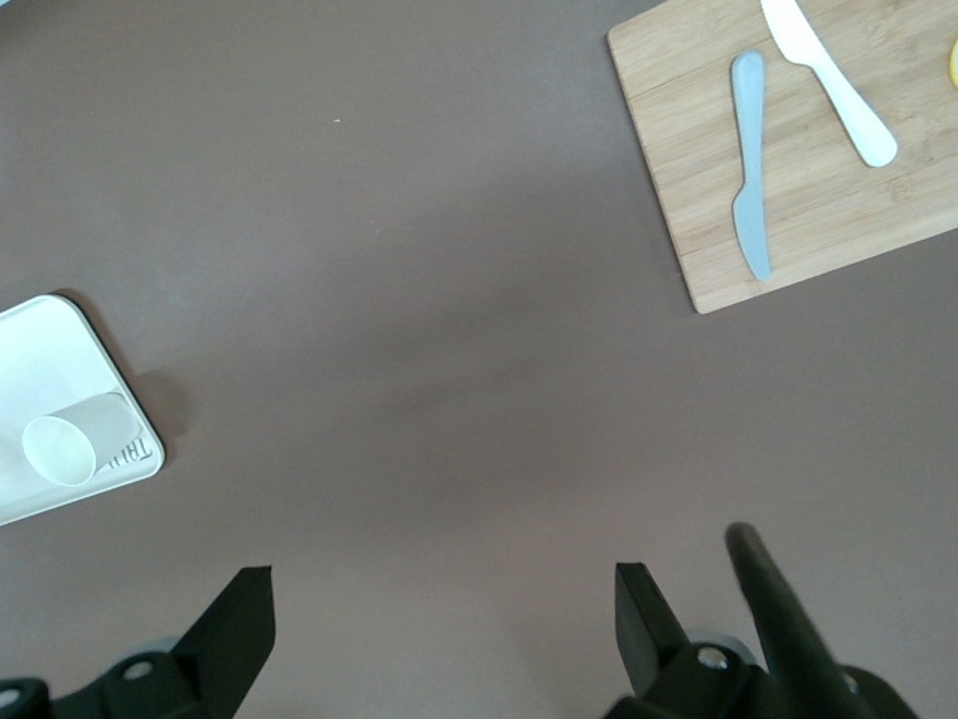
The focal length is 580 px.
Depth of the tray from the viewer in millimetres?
623 mm
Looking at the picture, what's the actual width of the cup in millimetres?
68 mm
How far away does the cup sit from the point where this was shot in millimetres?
562 mm
